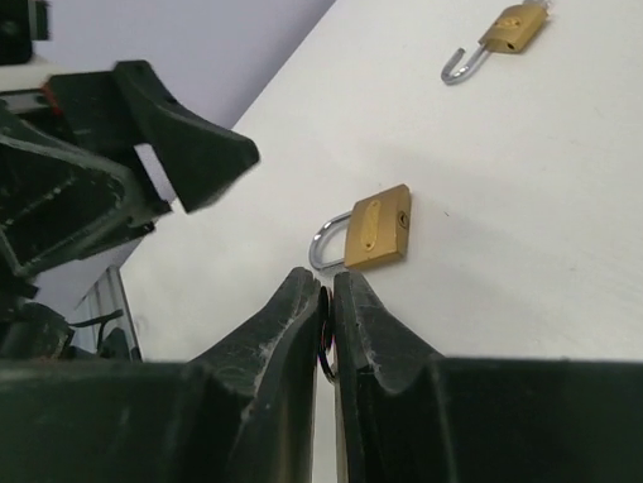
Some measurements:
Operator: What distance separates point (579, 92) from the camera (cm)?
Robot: Somewhere near 33.6 centimetres.
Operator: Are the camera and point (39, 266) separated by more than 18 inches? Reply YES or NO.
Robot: NO
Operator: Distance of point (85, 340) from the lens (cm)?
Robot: The depth is 70.2 centimetres.
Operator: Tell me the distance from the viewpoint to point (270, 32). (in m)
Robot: Approximately 0.788 metres.
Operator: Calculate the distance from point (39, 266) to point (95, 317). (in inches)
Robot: They're about 21.9 inches apart.
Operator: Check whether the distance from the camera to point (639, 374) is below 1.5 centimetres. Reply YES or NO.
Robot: NO
